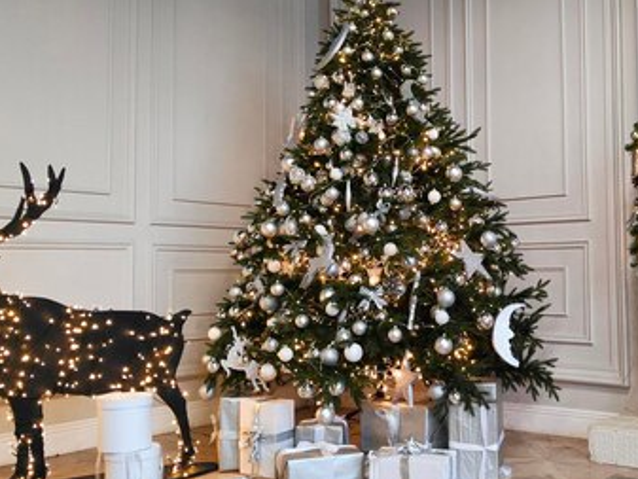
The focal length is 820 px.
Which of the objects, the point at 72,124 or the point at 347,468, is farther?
the point at 72,124

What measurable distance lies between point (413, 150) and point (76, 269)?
71.3 inches

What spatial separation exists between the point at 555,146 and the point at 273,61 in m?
1.92

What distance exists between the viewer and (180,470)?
3.62m

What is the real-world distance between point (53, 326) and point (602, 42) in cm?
296

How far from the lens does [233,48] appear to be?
504 cm

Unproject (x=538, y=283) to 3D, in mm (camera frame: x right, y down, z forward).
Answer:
(1139, 227, 4164)

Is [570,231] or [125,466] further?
[570,231]

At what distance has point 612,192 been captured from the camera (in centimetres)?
407

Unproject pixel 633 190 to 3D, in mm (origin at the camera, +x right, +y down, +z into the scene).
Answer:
(1573, -246, 3959)

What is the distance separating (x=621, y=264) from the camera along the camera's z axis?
4010mm

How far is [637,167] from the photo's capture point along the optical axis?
12.2 ft

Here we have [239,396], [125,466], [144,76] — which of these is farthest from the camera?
[144,76]

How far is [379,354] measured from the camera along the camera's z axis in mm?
3490

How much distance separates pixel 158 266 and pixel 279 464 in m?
1.57

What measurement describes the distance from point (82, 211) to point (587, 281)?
8.52 ft

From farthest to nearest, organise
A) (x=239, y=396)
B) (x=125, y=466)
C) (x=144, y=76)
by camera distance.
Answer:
1. (x=144, y=76)
2. (x=239, y=396)
3. (x=125, y=466)

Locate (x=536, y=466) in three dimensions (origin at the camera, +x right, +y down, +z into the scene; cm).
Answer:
(96, 100, 356)

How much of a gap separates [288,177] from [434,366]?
1071mm

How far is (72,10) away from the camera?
4310 mm

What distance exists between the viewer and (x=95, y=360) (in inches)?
137

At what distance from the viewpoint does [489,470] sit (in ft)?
10.9
